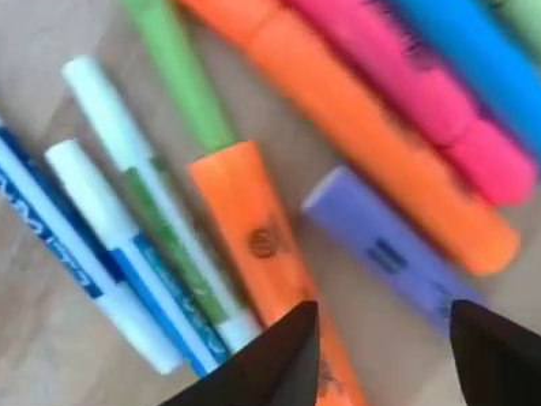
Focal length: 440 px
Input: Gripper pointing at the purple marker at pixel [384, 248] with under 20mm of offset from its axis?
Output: yes
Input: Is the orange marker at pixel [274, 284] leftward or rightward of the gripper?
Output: left
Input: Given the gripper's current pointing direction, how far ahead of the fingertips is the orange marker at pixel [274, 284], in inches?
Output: approximately 0.9in
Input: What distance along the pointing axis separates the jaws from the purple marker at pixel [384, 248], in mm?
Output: approximately 29mm
